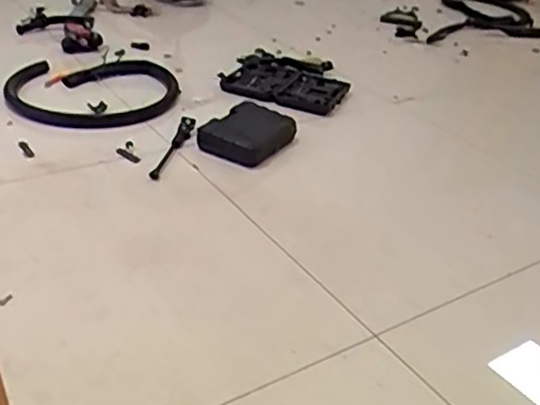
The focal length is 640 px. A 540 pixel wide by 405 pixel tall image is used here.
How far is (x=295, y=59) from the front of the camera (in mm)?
2003

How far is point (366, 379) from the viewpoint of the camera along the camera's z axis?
1.065 metres

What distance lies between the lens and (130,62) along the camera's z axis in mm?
1928

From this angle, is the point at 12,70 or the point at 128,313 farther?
the point at 12,70

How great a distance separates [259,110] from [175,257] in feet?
1.754

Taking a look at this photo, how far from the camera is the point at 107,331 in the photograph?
3.658ft

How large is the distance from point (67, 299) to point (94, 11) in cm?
139.8

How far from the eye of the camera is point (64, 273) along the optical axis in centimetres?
121.6

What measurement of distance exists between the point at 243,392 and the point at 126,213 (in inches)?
20.95

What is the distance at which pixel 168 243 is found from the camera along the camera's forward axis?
1.318 m

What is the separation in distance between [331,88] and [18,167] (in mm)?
885

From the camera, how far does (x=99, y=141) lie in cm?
157.7

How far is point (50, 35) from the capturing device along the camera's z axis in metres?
2.045

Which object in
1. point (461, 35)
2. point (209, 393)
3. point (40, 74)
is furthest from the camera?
point (461, 35)

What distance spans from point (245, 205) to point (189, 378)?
511mm

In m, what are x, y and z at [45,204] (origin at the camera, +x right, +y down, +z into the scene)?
(-0.481, 0.005, 1.374)

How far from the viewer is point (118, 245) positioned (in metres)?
1.300

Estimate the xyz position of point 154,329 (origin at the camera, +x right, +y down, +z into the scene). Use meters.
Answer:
(-0.200, 0.220, 1.115)

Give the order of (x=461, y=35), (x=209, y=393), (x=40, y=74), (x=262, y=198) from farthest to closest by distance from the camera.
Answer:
(x=461, y=35) → (x=40, y=74) → (x=262, y=198) → (x=209, y=393)

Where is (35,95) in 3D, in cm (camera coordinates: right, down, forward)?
(-63.5, -28.8, 172.3)

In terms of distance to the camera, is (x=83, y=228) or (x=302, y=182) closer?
(x=83, y=228)

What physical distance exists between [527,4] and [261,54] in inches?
47.97
